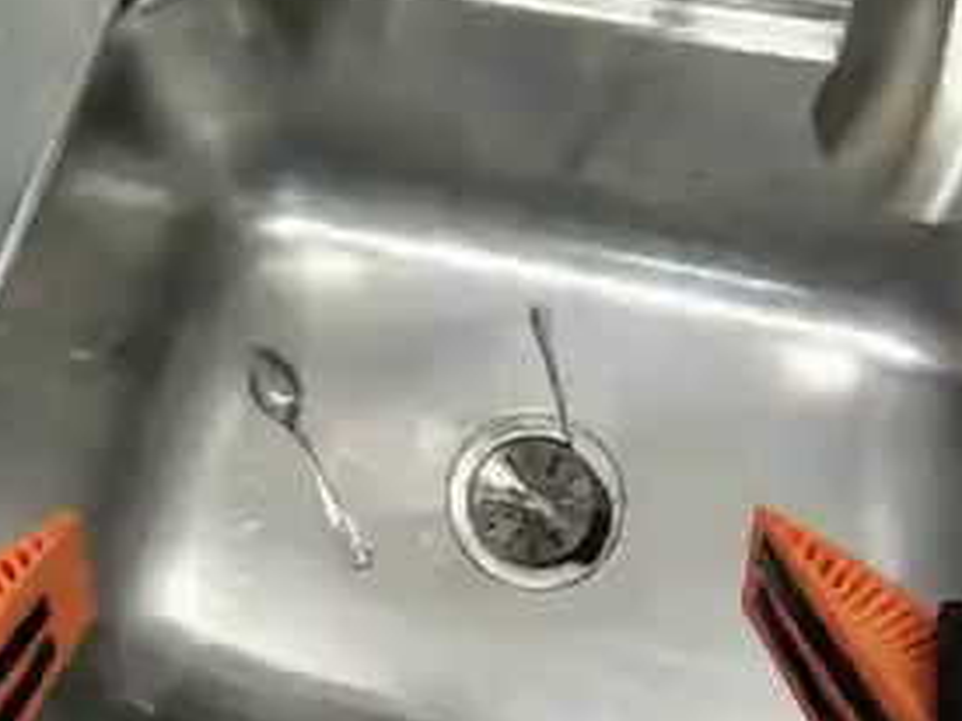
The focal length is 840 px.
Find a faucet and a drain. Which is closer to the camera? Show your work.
Faucet: pixel (942, 113), depth ~ 17.1 cm
Drain: pixel (536, 509), depth ~ 53.7 cm
Compare the depths: 17.1 < 53.7
Closer to the camera: faucet
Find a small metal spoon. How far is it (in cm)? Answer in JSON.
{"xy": [274, 379], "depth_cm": 55.6}
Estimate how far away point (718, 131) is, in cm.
44.3
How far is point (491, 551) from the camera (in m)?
0.53
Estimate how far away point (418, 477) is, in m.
0.55
